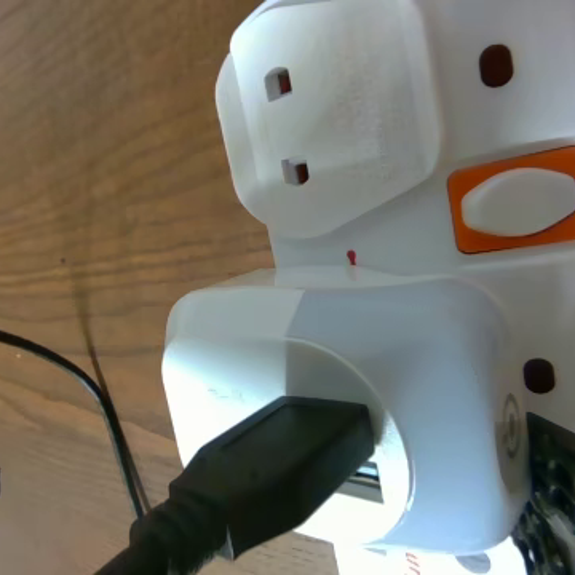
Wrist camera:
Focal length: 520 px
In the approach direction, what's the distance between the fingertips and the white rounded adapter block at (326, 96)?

3.7 cm

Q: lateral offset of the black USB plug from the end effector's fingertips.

right by 0.5 cm

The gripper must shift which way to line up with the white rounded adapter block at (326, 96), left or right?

right

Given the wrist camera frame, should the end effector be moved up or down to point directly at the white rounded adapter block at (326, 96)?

up

